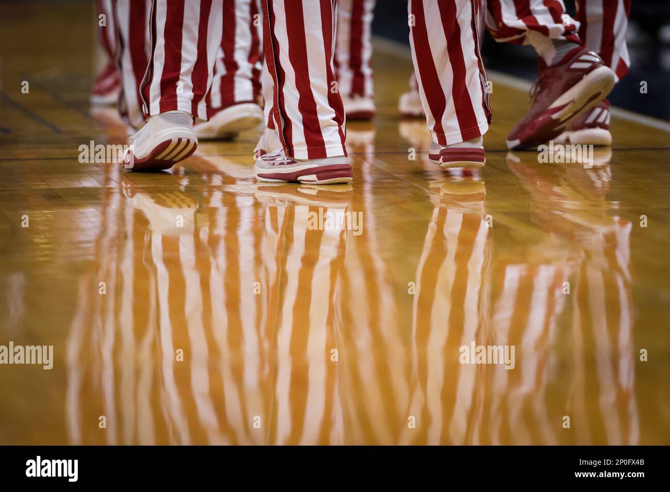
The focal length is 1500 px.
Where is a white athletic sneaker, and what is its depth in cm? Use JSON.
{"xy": [303, 169], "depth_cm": 334.5}
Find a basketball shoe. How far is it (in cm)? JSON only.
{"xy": [562, 96], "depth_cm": 364.4}
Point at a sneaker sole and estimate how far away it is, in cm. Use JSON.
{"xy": [567, 109], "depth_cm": 364.8}
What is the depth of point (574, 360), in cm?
239.6
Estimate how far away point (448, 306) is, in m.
2.578
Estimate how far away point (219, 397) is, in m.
2.310
